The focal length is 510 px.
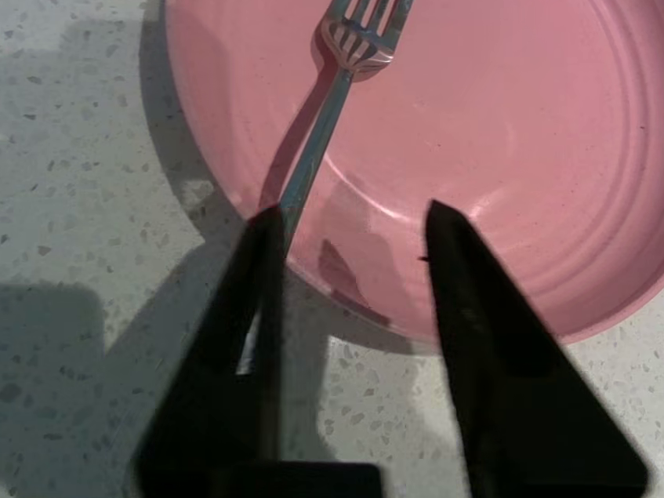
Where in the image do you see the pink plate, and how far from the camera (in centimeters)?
[509, 129], 18.4 centimeters

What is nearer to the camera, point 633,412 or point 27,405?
point 27,405

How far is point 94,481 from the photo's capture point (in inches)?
5.35

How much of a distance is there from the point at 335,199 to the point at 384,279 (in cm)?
2.9

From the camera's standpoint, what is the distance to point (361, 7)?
16.7 cm

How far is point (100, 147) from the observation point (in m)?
0.150

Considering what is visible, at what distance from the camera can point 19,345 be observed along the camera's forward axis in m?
0.135

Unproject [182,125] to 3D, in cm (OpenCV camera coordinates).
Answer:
(-4.8, -3.9, 15.9)

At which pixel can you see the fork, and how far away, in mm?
(328, 114), 156 mm

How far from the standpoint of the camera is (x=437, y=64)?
0.589 feet

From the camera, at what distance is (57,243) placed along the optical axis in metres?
0.141

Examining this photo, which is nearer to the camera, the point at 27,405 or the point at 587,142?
the point at 27,405

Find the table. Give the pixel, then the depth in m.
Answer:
(1, 193), 0.139 m

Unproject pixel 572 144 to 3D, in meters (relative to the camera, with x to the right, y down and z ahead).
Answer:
(0.088, -0.038, 0.191)

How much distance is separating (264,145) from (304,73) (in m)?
0.029

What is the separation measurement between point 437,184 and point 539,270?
0.145ft

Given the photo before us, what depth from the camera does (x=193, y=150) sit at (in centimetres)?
15.8

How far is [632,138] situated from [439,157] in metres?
0.080

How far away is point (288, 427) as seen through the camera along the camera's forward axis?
0.505 feet
